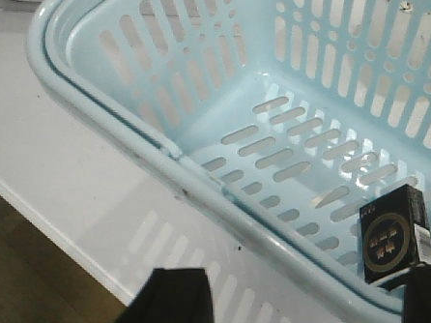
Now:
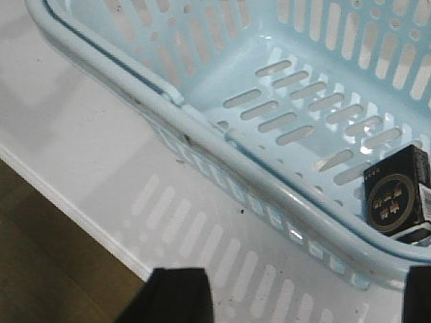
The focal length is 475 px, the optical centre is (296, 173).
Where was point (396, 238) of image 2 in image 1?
[391, 281]
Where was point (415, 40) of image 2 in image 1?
[408, 82]
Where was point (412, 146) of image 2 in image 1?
[407, 185]
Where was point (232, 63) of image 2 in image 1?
[230, 99]
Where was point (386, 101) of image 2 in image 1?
[381, 137]
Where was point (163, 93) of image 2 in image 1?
[162, 147]
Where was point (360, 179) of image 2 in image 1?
[356, 216]
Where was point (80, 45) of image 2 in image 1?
[81, 99]
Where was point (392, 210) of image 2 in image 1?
[388, 249]
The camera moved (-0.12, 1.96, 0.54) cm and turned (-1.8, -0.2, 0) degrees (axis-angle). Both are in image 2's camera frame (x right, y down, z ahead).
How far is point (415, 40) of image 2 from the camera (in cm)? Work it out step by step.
In image 1: (408, 82)
Lens distortion: small
With the camera's turn undone = (408, 82) rotated by (1.8, 0.2, 0) degrees = (410, 66)
Parallax in y = 66 − 40 = 26 px
Pixels from centre = 66 − 173 = -107 px
Depth = (focal length × move down − pixels from centre × move ahead) ÷ parallax = (475 × 1.96 − (-107) × 0.54) ÷ 26 = (931 − (-57.78)) ÷ 26 = 988.78 ÷ 26 = 38.0 cm
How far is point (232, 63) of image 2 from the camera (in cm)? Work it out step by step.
In image 1: (230, 99)
Lens distortion: small
With the camera's turn undone = (230, 99) rotated by (1.8, 0.2, 0) degrees = (231, 84)
Parallax in y = 84 − 63 = 21 px
Pixels from centre = 84 − 173 = -89 px
Depth = (focal length × move down − pixels from centre × move ahead) ÷ parallax = (475 × 1.96 − (-89) × 0.54) ÷ 21 = (931 − (-48.06)) ÷ 21 = 979.06 ÷ 21 = 46.6 cm
